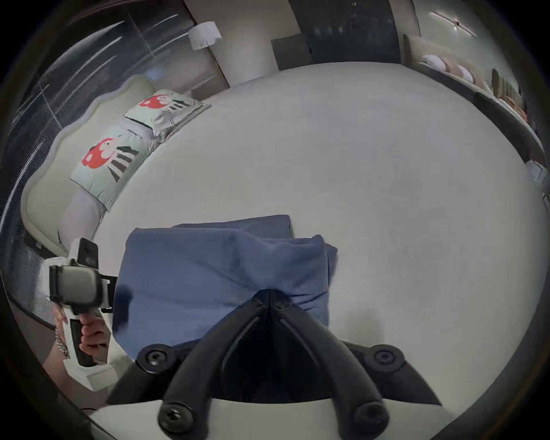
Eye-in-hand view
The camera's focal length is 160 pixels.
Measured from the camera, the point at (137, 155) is 541 mm away.
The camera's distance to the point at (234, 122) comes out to 362 mm.
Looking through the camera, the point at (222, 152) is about 282 mm away.
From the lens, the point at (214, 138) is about 342 mm away.
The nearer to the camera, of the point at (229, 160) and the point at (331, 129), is the point at (331, 129).
